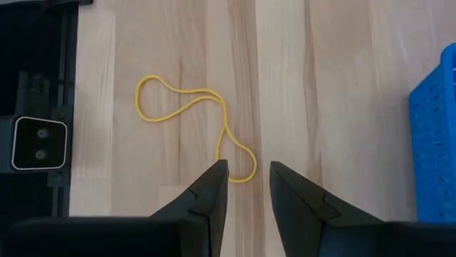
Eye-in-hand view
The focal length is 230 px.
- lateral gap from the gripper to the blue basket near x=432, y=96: right by 11.3 cm
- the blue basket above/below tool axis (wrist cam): up by 2.5 cm
